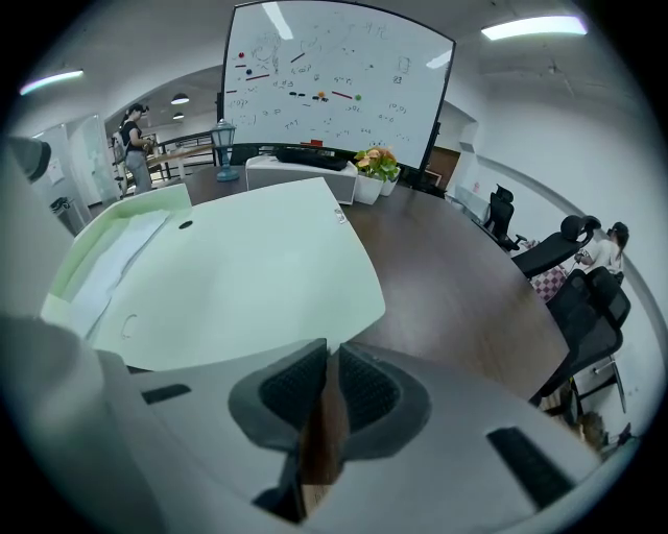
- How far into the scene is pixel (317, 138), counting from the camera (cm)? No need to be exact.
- Around 71 cm.
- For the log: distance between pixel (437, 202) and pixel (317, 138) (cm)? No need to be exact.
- Around 68 cm.
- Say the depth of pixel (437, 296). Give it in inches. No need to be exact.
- Around 7 in.
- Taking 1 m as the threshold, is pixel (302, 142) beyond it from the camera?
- No.
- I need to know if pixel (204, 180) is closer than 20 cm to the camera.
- No.
